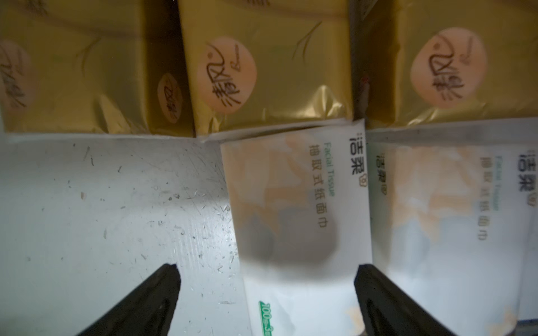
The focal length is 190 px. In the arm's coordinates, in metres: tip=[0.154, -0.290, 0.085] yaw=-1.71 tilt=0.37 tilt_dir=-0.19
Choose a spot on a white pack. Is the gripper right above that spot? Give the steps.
White pack: pixel (293, 209)
Going straight down, the gripper lands at: (267, 248)
Error right in the image ~ 0.016 m
Error up in the image ~ 0.024 m
Image right, in the arm's axes = (cos(yaw), sin(yaw)) = (cos(-1.71), sin(-1.71)) = (-0.139, -0.990)
Image up, in the arm's axes = (-sin(yaw), cos(yaw)) = (0.990, -0.139)
Move = error right * image right + error up * image up = 0.016 * (-0.139, -0.990) + 0.024 * (0.990, -0.139) = (0.022, -0.019) m
Target = tip + move = (0.154, -0.290) + (0.022, -0.019) = (0.176, -0.309) m
Distance to move = sqrt(0.022**2 + (-0.019)**2) = 0.029 m
Lined up (within 0.02 m)? 0.029 >= 0.02, so no
